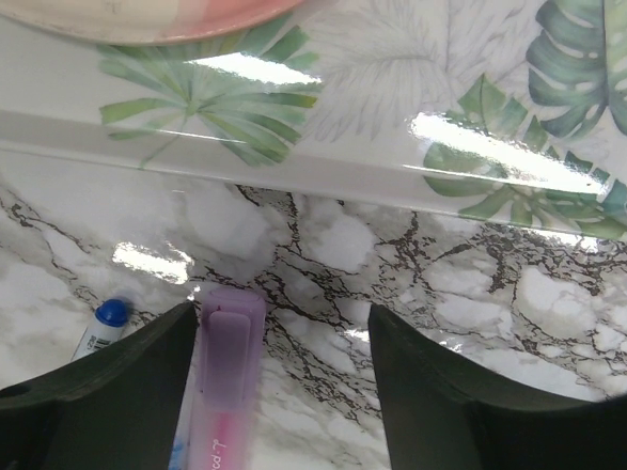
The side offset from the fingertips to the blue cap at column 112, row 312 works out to 0.062 meters to the left.
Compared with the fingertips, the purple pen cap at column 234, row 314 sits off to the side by 0.017 meters to the left.
